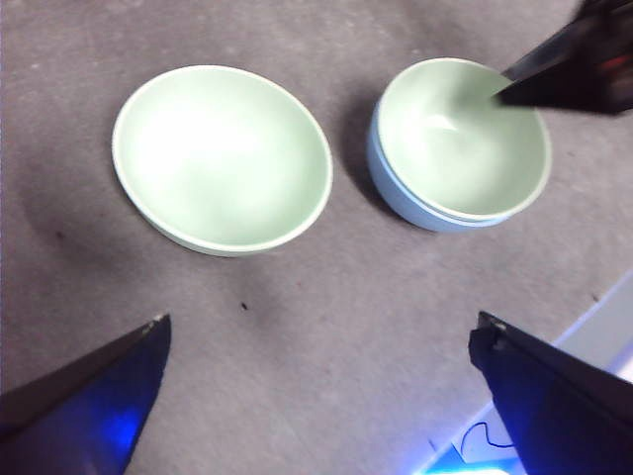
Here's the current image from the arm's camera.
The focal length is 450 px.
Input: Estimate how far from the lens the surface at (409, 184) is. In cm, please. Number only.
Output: 33.3
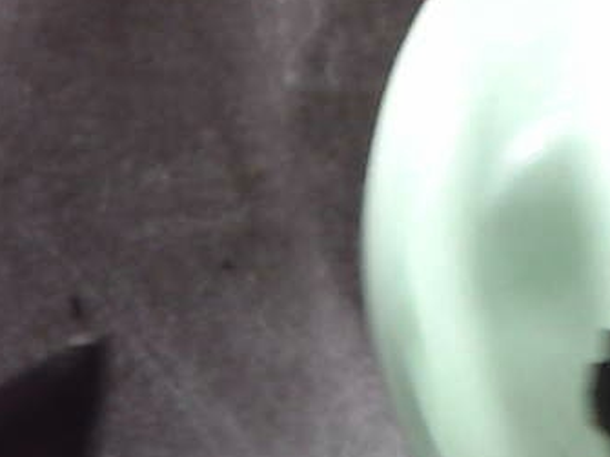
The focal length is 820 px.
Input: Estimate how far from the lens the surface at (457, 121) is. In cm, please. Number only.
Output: 15.8
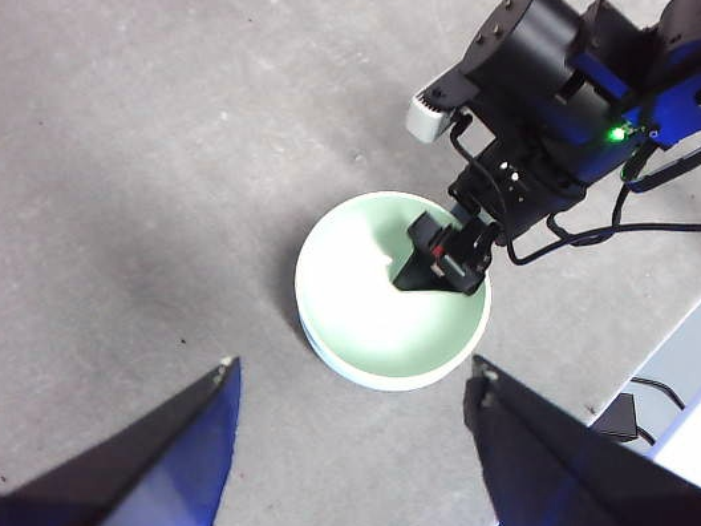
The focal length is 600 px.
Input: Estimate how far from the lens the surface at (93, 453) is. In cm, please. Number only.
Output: 8.9
